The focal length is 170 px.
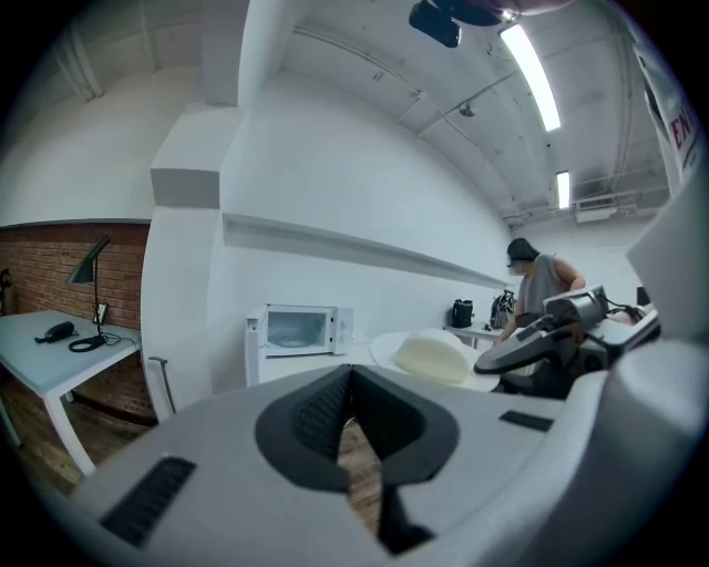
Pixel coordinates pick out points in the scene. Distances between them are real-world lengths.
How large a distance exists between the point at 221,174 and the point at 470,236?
2.617m

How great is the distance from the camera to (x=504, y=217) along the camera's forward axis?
3082 millimetres

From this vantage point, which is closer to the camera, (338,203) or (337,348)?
(337,348)

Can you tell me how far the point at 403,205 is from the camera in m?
1.353

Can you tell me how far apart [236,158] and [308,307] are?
0.951 m

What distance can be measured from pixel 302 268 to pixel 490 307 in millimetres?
3301

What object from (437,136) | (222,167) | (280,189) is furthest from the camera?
(437,136)

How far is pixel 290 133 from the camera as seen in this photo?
89.6 centimetres

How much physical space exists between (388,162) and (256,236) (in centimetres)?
128.3

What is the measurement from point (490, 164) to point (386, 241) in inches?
95.60

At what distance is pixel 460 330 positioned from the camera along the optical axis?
1600 millimetres

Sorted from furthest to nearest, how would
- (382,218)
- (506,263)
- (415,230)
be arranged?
1. (506,263)
2. (415,230)
3. (382,218)

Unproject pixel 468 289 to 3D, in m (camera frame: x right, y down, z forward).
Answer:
(1.641, 0.081, 2.138)

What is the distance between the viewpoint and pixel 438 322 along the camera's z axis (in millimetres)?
1751

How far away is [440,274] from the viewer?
5.893 feet

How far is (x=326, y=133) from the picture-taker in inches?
40.42

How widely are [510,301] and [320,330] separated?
206.7cm

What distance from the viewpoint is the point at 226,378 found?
80.9 cm

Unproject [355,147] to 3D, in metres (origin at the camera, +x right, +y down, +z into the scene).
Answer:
(0.008, -1.118, 1.146)

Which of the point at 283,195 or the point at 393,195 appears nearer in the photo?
the point at 283,195

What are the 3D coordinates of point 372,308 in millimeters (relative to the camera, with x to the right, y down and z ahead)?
(151, 198, 1333)

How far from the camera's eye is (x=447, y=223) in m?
1.684

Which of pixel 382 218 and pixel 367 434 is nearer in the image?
pixel 367 434
